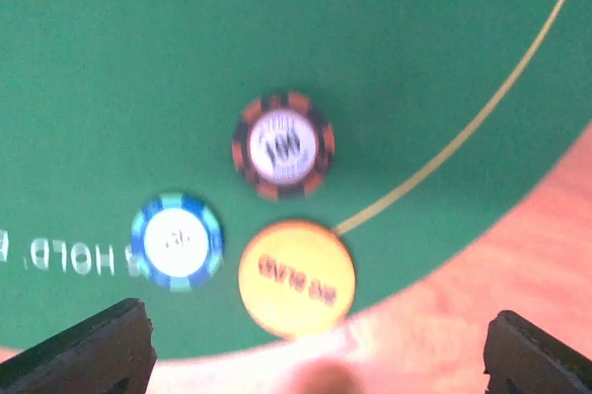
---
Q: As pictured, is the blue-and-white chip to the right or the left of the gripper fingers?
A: left
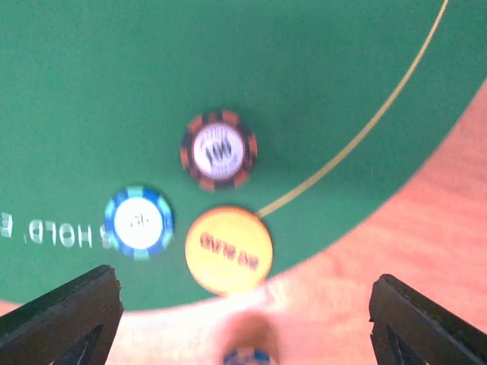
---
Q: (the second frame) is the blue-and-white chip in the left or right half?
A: left
